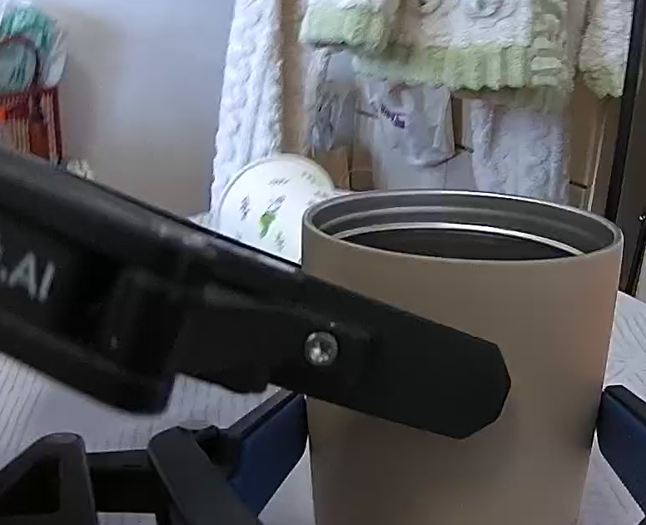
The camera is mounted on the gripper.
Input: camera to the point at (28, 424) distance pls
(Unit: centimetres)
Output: about 23 centimetres
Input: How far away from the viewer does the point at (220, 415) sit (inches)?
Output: about 9 inches
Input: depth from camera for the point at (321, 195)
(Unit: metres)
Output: about 0.31 metres
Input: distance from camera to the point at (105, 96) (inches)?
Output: about 52 inches
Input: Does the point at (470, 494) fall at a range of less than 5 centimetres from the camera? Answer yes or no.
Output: no
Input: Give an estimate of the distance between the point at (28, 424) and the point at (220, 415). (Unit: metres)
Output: about 0.08 metres
